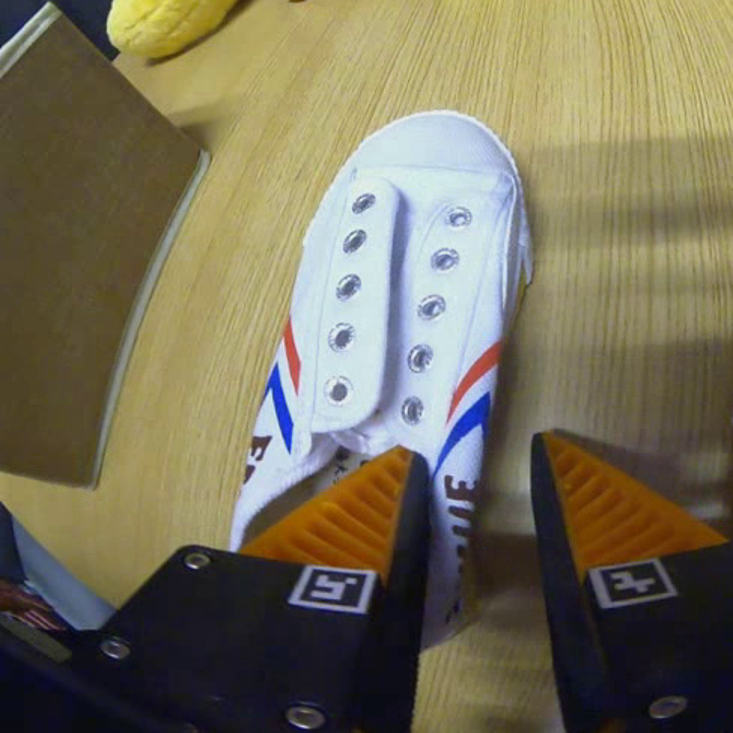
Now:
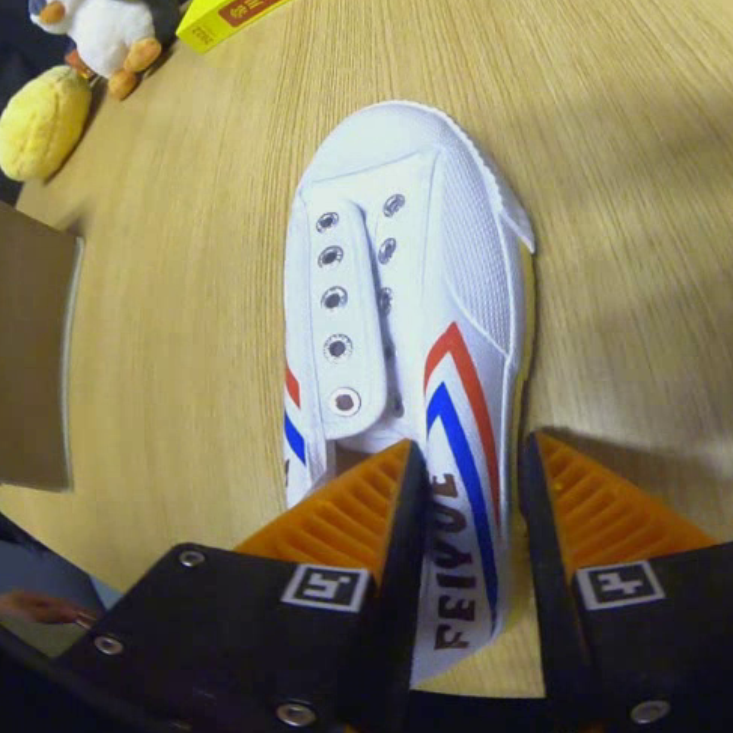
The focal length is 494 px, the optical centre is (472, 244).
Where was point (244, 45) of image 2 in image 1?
[521, 0]
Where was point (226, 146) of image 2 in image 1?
[505, 122]
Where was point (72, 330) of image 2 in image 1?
[150, 280]
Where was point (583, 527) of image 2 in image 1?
on the gripper
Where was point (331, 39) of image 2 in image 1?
[673, 45]
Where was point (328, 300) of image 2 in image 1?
moved
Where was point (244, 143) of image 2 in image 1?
[541, 130]
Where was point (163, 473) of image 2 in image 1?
hidden
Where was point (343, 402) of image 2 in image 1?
moved
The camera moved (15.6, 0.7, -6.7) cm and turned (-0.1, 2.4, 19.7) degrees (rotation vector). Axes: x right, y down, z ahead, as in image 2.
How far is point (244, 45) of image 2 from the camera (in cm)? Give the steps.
Match in image 1: (521, 0)
Lens distortion: too large to triangulate
Depth by eye ≈ 37.3 cm
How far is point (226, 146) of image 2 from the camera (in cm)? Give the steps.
Match in image 1: (505, 122)
Lens distortion: too large to triangulate
Depth by eye ≈ 31.3 cm
